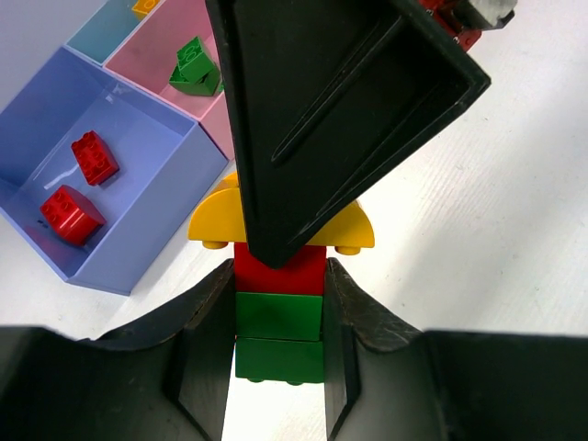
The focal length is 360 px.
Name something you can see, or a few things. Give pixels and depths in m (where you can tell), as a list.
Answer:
- yellow brick (212, 224): 0.119 m
- blue tray (156, 220): 0.323 m
- teal tray (96, 32): 0.404 m
- pink tray (175, 37): 0.401 m
- orange brick (142, 7)
- green brick (195, 67): 0.358 m

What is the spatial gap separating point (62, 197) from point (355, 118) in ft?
1.155

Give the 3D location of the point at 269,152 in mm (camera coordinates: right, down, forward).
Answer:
(-6, -20, 96)

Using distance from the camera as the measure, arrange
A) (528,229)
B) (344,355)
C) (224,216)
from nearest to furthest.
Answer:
(344,355) → (224,216) → (528,229)

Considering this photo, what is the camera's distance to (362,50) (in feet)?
0.269

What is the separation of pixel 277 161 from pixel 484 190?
0.846 feet

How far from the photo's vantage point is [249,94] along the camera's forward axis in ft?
0.288

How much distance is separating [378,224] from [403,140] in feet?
0.737

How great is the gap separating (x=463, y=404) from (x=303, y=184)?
0.075 meters

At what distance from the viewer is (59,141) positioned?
43.4cm

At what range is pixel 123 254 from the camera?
31.0cm

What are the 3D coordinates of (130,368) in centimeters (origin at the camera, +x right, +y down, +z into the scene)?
(-2.2, 1.9, 4.8)

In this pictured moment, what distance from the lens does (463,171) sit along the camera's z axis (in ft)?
1.002

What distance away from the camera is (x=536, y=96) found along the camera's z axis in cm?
31.2

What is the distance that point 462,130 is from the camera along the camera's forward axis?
31.8cm

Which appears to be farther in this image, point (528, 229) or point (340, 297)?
point (528, 229)

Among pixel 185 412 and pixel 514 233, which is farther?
pixel 514 233

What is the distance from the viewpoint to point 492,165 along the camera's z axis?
301 millimetres
